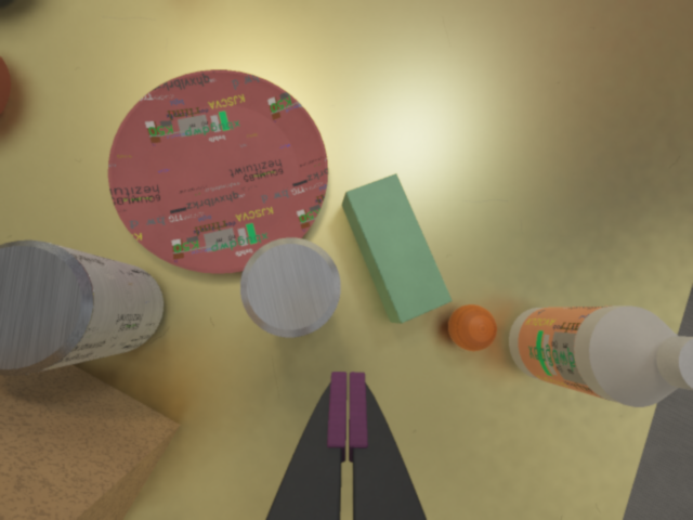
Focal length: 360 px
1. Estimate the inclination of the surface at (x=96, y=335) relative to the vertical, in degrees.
0°
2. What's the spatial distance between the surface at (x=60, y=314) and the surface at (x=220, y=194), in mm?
160 millimetres
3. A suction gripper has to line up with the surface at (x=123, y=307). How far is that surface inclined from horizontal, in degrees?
90°
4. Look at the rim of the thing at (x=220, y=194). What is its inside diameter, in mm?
180 millimetres
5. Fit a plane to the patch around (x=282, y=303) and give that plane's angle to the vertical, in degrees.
90°
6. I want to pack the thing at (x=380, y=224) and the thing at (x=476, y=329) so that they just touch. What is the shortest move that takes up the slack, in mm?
13 millimetres
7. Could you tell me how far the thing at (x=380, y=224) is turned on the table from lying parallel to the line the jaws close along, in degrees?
67°
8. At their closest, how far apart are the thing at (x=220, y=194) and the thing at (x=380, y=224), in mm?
16 millimetres
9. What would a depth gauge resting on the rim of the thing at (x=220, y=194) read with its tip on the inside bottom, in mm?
11 millimetres
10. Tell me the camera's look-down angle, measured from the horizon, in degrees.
80°
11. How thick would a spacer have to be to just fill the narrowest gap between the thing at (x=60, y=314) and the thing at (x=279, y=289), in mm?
84 millimetres
